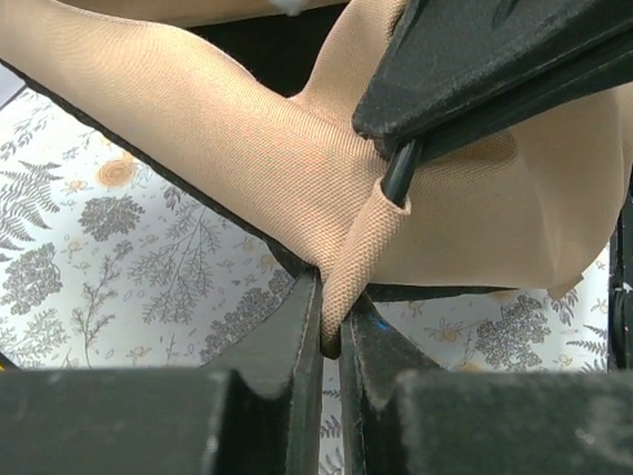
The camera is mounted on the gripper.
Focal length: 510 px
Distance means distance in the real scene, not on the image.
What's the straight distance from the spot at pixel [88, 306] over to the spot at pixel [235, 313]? 13.2 cm
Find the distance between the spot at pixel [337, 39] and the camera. 13.6 cm
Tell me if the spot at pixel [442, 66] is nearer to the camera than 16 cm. yes
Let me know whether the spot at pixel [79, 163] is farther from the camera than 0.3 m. yes
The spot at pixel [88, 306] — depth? 46.2 cm
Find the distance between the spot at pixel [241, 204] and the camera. 14.9 cm
